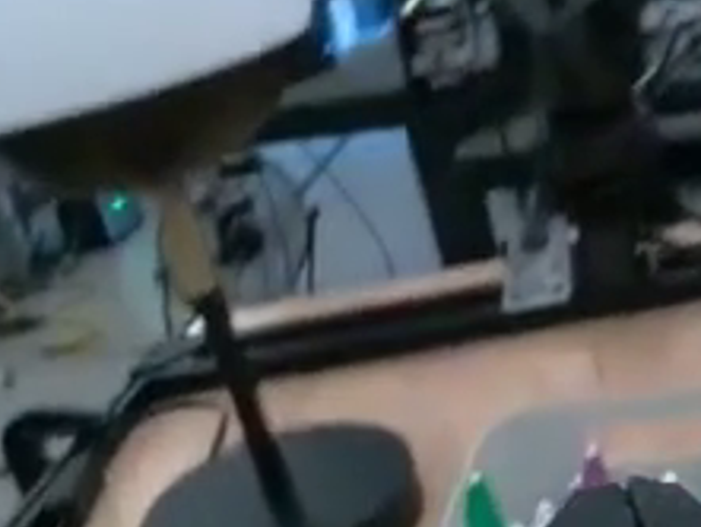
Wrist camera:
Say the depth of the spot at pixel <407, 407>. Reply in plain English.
From the lens, the spot at pixel <407, 407> is about 69.1 centimeters away.
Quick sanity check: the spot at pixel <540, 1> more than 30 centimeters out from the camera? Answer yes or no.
yes
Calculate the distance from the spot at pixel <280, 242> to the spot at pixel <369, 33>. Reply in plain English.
The distance from the spot at pixel <280, 242> to the spot at pixel <369, 33> is 224.8 centimeters.
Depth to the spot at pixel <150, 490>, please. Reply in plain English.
The spot at pixel <150, 490> appears at a camera distance of 67.5 centimeters.
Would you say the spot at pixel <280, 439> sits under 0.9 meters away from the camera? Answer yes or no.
yes
